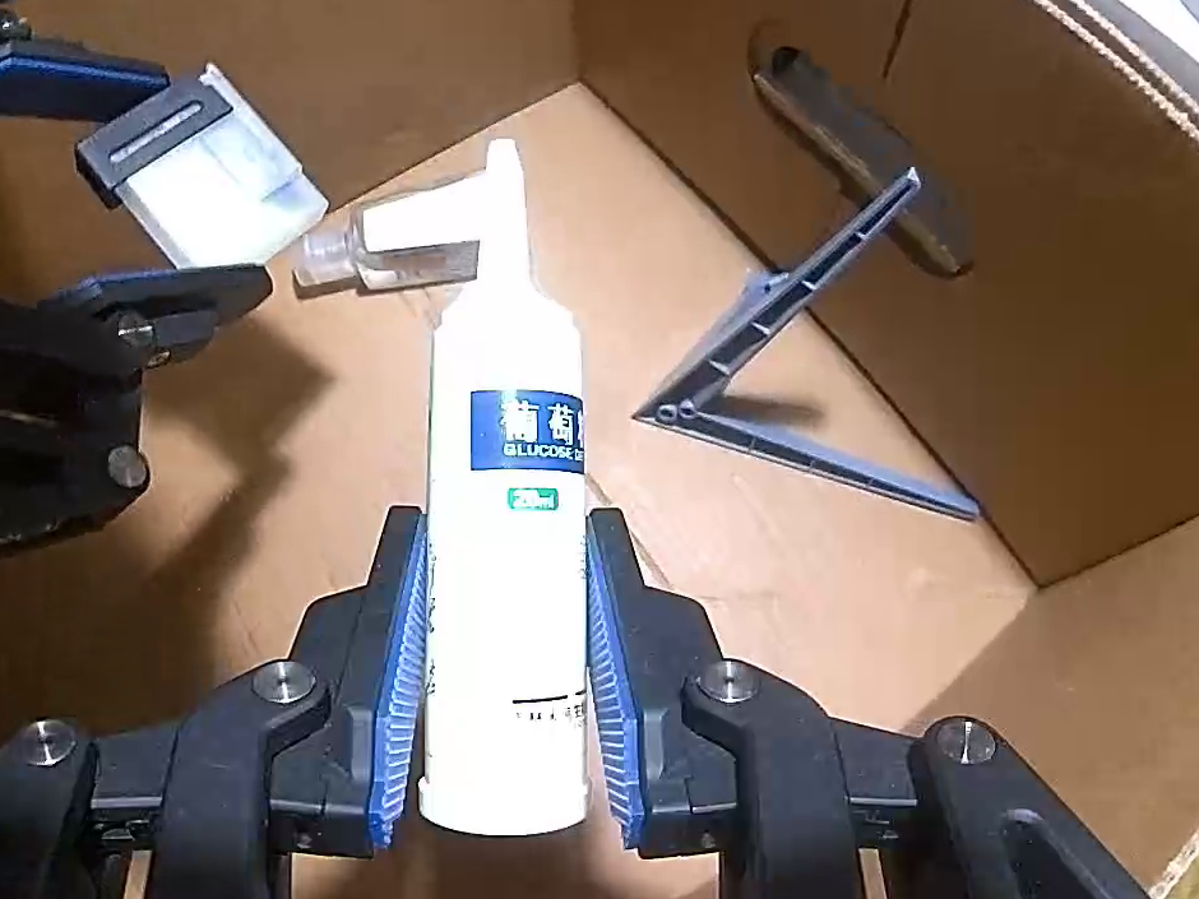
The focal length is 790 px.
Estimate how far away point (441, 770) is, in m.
0.097
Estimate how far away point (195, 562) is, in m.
0.234
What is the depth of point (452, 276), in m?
0.266
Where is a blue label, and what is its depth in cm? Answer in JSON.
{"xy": [508, 459], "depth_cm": 10.6}
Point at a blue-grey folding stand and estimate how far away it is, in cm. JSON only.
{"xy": [755, 327], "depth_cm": 19.8}
